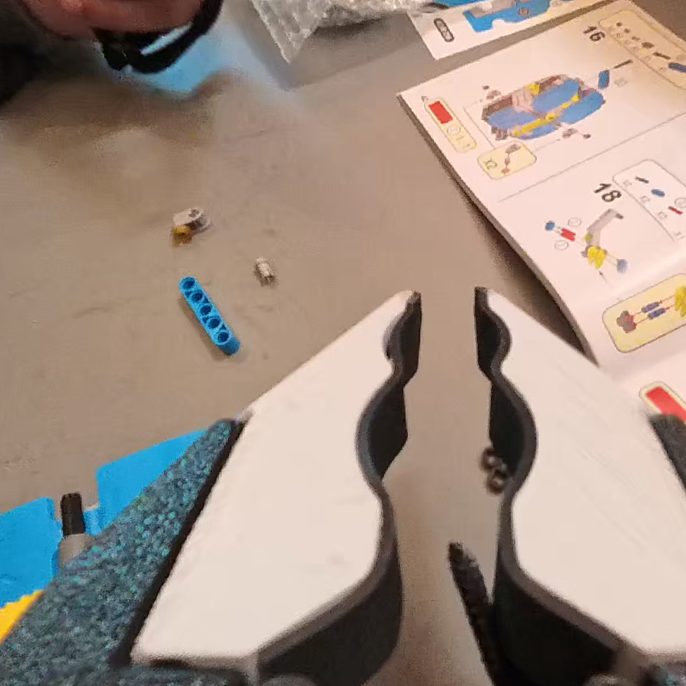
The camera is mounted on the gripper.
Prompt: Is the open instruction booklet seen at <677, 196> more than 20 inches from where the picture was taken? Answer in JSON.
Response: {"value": false}

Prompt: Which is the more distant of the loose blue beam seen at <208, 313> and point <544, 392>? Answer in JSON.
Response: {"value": "loose blue beam seen at <208, 313>"}

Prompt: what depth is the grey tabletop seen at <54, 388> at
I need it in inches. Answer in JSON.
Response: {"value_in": 10.5}

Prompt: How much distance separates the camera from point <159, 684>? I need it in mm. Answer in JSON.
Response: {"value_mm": 64}

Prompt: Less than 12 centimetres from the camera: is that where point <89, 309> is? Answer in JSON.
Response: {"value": false}

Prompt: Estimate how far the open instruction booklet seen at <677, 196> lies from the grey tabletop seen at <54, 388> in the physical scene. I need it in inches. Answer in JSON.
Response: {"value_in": 9.8}

